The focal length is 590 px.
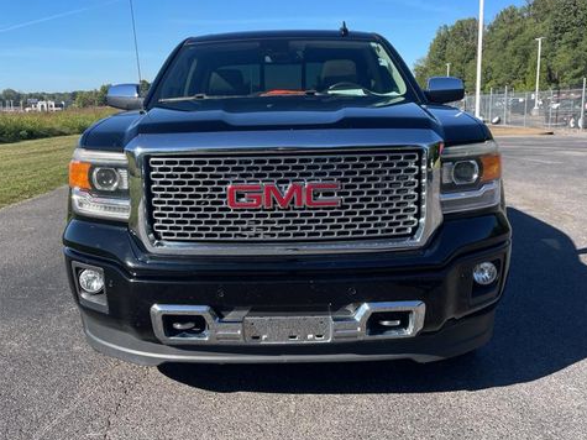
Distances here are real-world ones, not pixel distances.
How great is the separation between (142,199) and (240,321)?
0.68 m

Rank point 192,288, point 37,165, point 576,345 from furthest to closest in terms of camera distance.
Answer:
point 37,165
point 576,345
point 192,288

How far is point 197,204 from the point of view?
8.30ft

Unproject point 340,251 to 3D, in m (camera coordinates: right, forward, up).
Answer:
(0.20, 2.55, -0.14)

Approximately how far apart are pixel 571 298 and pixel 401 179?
2.44 metres

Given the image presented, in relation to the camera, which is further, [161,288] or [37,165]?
[37,165]

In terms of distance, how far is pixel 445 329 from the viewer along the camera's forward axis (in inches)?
105

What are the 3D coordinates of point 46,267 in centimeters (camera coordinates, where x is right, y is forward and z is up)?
(-224, 526, -43)

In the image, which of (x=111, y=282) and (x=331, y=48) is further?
(x=331, y=48)

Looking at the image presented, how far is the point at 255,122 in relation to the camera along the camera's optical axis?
2.59 meters

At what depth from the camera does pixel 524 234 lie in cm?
634

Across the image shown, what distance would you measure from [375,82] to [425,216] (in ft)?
5.50

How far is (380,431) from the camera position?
2.65 metres

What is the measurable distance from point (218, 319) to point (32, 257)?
3793mm

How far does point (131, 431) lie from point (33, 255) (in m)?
3.57

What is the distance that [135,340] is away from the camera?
2.67m

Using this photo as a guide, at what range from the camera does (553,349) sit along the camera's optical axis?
346 centimetres

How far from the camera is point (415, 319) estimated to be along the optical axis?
2.55 m

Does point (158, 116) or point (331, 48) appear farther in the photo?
point (331, 48)

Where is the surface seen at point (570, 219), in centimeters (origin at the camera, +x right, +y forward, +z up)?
(327, 704, 1)

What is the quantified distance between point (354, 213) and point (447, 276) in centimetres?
49

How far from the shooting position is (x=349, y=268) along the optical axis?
2494mm

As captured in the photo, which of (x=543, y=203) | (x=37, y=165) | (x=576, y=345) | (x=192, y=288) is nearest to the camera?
(x=192, y=288)
